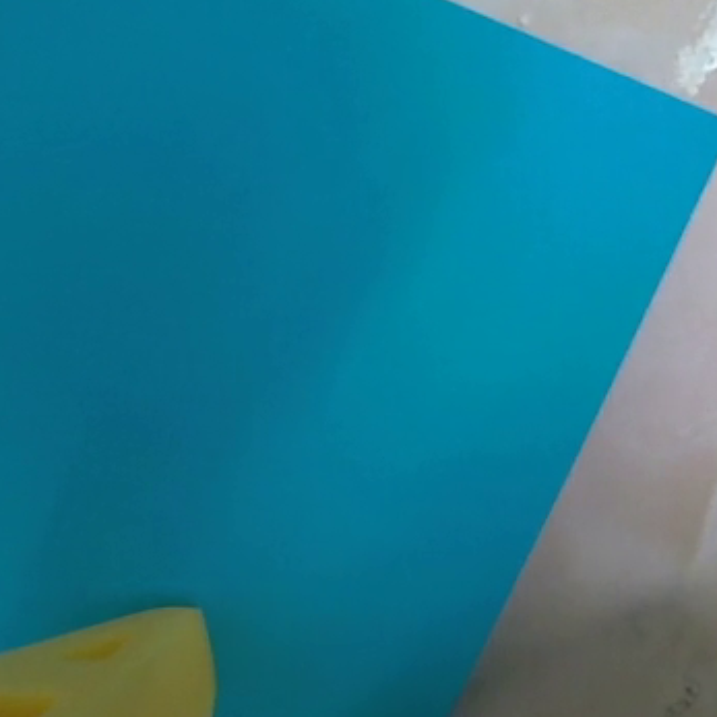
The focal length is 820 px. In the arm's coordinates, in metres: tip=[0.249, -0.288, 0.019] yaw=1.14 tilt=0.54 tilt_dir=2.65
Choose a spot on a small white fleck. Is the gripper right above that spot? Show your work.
Small white fleck: pixel (701, 58)
Where the gripper would land: (475, 635)
Gap right in the picture ≈ 0.029 m
Gap up in the picture ≈ 0.074 m
Picture right, in the arm's axes = (cos(yaw), sin(yaw)) = (cos(1.14), sin(1.14)) = (0.418, 0.909)
Picture up, in the arm's axes = (-sin(yaw), cos(yaw)) = (-0.909, 0.418)
Move = gap right × picture right + gap up × picture up = 0.029 × (0.418, 0.909) + 0.074 × (-0.909, 0.418) = (-0.055, 0.057) m
Target = tip + move = (0.249, -0.288) + (-0.055, 0.057) = (0.194, -0.231) m
Length of the move = √((-0.055)² + 0.057²) = 0.079 m
Lined up (within 0.02 m)? 0.079 ≥ 0.02, so no
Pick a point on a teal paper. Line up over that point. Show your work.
Teal paper: pixel (242, 265)
Where the gripper would land: (475, 635)
Gap right in the picture ≈ -0.030 m
Gap up in the picture ≈ 0.047 m
Picture right, in the arm's axes = (cos(yaw), sin(yaw)) = (cos(1.14), sin(1.14)) = (0.418, 0.909)
Picture up, in the arm's axes = (-sin(yaw), cos(yaw)) = (-0.909, 0.418)
Move = gap right × picture right + gap up × picture up = -0.030 × (0.418, 0.909) + 0.047 × (-0.909, 0.418) = (-0.055, -0.008) m
Target = tip + move = (0.249, -0.288) + (-0.055, -0.008) = (0.194, -0.296) m
Length of the move = √((-0.055)² + (-0.008)²) = 0.056 m
Lined up already (within 0.02 m)? 0.056 ≥ 0.02, so no
